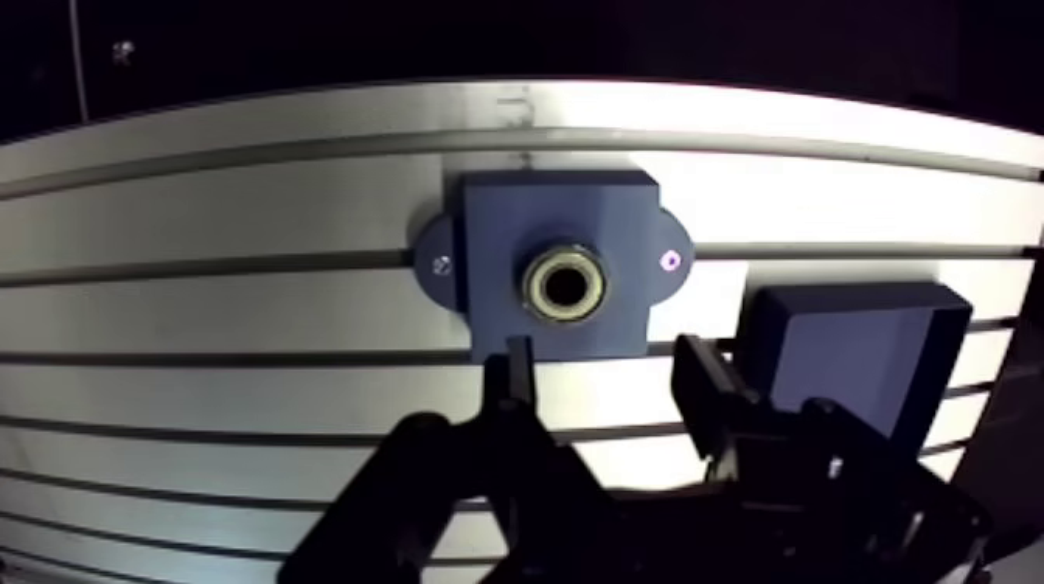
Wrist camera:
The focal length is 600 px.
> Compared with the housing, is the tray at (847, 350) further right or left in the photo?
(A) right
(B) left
(A)
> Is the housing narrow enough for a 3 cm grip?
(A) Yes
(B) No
(B)
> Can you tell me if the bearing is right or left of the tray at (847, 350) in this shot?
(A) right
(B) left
(B)
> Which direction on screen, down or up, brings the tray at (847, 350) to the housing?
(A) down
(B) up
(B)
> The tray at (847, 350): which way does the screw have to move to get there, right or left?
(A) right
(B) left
(A)
